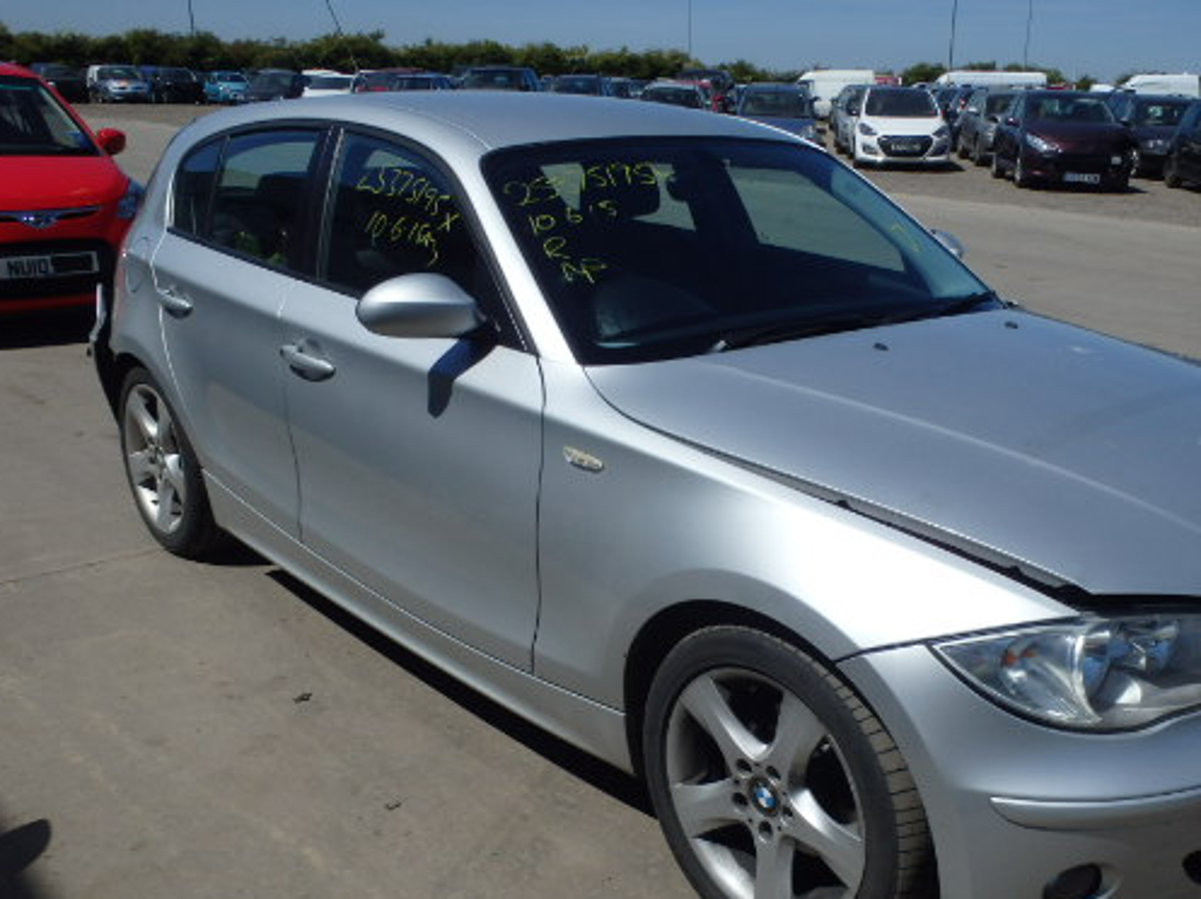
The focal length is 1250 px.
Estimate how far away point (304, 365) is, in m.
2.882
